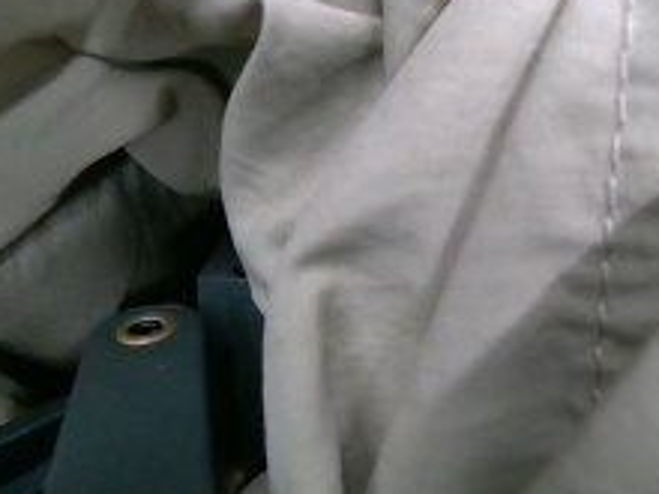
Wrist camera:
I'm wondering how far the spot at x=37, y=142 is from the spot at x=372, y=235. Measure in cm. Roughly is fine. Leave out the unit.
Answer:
5
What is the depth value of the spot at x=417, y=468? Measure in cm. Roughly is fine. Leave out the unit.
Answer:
6
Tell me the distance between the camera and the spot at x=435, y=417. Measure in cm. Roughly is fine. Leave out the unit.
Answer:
6
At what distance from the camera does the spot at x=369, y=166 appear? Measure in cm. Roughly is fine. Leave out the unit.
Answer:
7
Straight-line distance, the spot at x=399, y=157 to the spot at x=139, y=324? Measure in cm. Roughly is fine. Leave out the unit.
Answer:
4
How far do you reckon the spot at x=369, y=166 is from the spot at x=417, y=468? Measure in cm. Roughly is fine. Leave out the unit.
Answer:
3
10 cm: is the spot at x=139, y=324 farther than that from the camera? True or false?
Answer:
false
